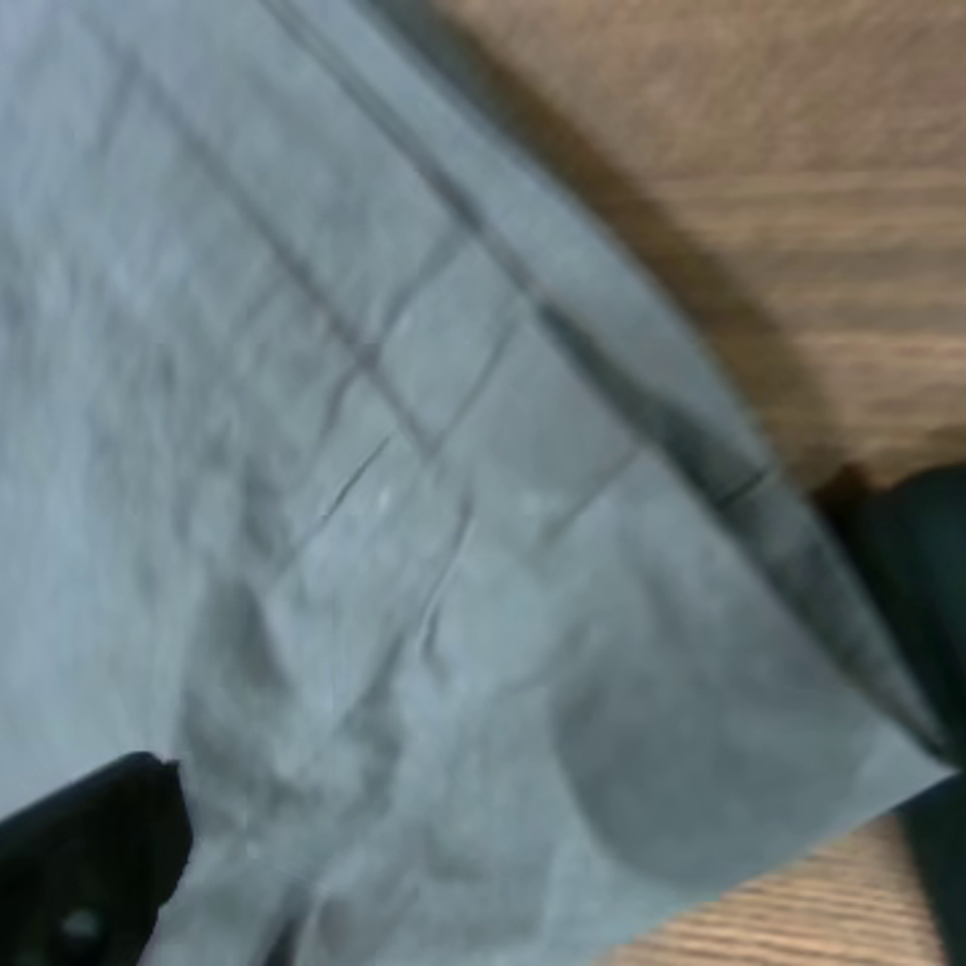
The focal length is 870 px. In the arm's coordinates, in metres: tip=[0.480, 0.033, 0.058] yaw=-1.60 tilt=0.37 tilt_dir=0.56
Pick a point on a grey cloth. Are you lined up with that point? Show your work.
Grey cloth: pixel (258, 481)
Going straight down, the gripper lands at: (656, 634)
Gap right in the image ≈ -0.082 m
Gap up in the image ≈ 0.025 m
Image right, in the arm's axes = (cos(yaw), sin(yaw)) = (cos(-1.60), sin(-1.60)) = (-0.029, -1.000)
Image up, in the arm's axes = (-sin(yaw), cos(yaw)) = (1.000, -0.029)
Move = gap right × image right + gap up × image up = -0.082 × (-0.029, -1.000) + 0.025 × (1.000, -0.029) = (0.027, 0.081) m
New position = tip + move = (0.480, 0.033) + (0.027, 0.081) = (0.507, 0.114) m
Distance to move = √(0.027² + 0.081²) = 0.085 m
Lined up (within 0.02 m)? 0.085 ≥ 0.02, so no
